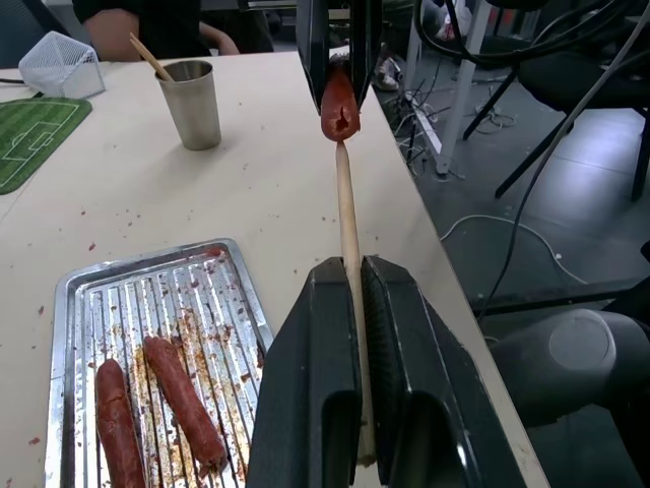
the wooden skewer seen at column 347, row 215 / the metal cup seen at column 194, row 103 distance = 15.6 in
